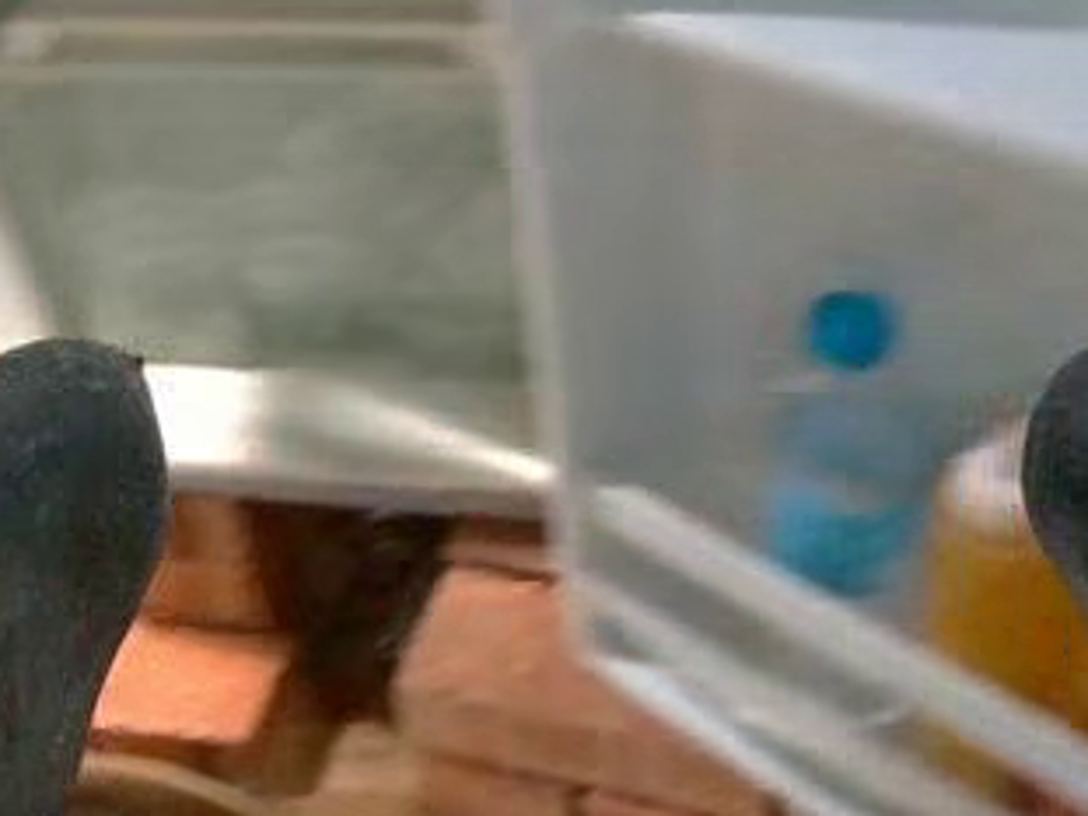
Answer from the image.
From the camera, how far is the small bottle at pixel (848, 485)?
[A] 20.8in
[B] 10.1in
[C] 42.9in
[A]
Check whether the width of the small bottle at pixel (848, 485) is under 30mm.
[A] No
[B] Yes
[A]
